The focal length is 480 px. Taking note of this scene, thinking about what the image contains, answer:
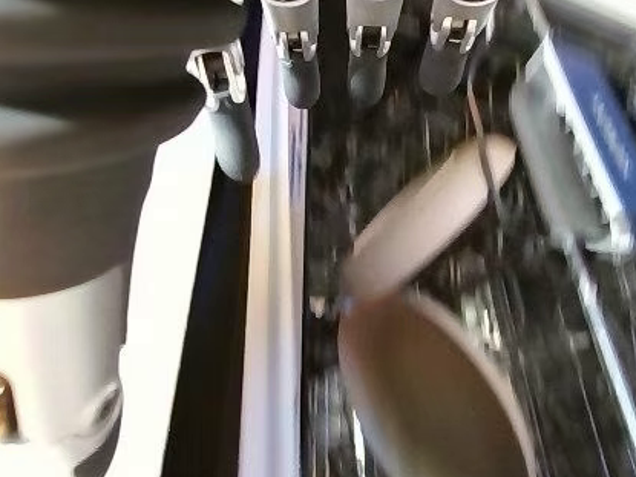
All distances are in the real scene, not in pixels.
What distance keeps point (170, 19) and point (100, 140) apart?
0.054 ft

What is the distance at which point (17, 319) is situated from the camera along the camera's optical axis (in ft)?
0.24

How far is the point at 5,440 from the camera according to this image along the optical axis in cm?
9.0

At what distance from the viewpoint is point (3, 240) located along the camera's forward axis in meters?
0.06

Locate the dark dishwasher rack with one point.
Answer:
(603,335)

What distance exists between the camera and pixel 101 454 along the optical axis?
0.336 ft

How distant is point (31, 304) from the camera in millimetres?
73

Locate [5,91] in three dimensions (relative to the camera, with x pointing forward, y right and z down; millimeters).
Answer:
(51, -34, -16)

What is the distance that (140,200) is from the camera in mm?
72

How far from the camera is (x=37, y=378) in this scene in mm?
82

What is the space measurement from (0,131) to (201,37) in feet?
0.08

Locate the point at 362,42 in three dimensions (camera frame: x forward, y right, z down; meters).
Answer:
(0.152, 0.014, -0.062)

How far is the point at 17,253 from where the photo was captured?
6.6 centimetres
